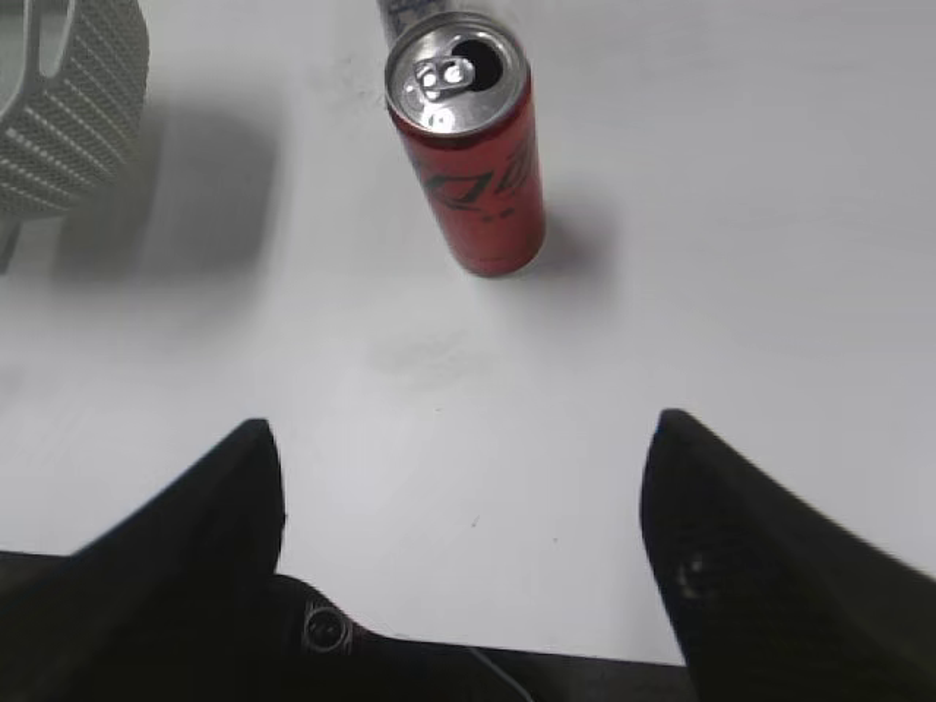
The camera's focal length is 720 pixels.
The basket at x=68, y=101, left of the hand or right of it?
left

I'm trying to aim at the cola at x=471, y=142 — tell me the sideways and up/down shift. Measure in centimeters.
right 1, up 3

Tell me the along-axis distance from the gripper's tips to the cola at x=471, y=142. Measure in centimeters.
15

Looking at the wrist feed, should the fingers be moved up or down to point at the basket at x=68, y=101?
up

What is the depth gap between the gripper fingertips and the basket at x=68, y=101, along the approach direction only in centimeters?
21

